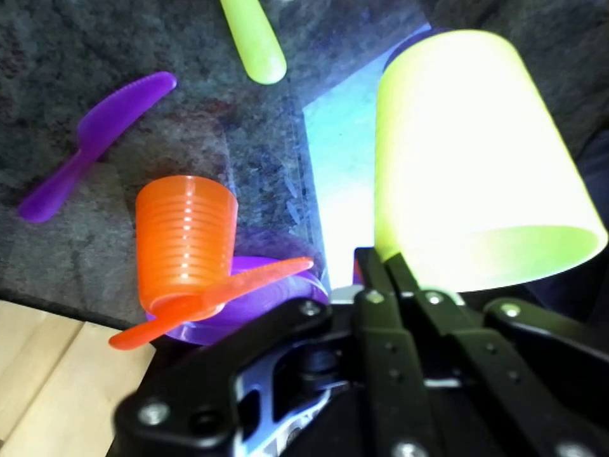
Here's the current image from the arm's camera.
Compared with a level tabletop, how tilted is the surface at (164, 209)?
80°

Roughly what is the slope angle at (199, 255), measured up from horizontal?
83°

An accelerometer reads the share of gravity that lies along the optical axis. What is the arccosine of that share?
56°

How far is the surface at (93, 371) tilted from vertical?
3°

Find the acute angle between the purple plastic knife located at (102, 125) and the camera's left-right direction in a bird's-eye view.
42°

